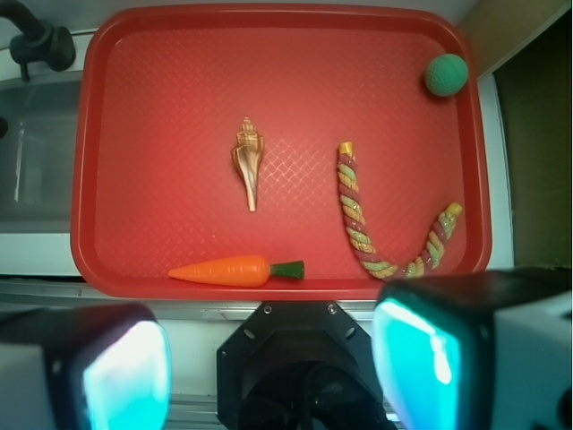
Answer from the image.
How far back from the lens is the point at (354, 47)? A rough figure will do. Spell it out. twelve inches
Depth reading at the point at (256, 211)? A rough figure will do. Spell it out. eleven inches
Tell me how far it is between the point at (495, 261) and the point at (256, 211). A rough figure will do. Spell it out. ten inches
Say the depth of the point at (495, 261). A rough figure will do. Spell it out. twelve inches
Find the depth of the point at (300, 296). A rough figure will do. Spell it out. eleven inches
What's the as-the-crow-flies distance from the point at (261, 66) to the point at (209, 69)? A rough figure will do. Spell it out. two inches
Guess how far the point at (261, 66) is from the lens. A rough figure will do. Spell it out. twelve inches
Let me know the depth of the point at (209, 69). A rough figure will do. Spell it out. twelve inches
